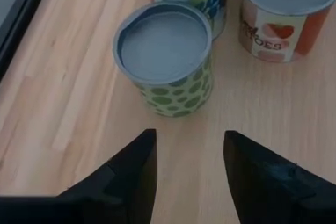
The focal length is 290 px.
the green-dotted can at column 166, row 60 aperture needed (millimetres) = 61
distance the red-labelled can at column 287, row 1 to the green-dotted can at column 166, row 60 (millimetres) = 88
